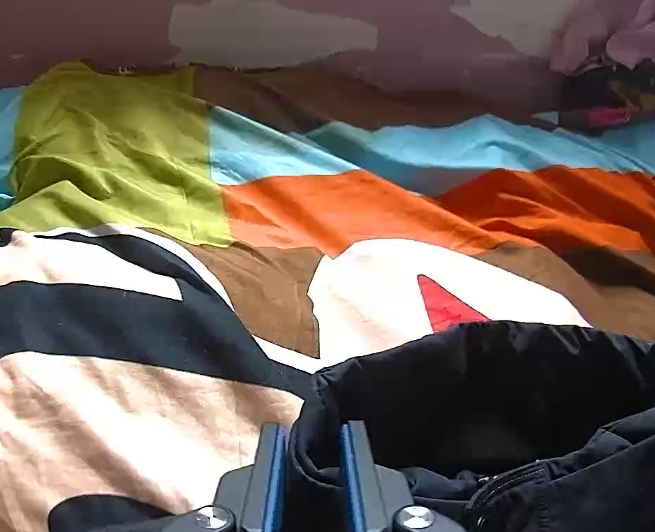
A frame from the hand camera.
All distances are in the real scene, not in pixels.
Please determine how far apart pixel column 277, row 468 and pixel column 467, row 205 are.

45.5 centimetres

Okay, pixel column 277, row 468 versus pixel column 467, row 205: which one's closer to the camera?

Pixel column 277, row 468

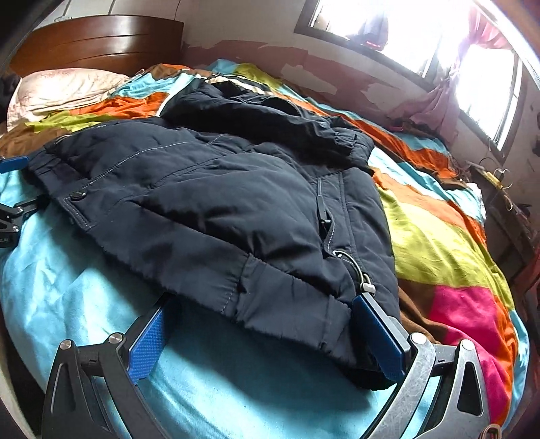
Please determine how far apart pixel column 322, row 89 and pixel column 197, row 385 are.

143.7 centimetres

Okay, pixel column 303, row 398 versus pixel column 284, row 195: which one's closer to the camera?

Pixel column 303, row 398

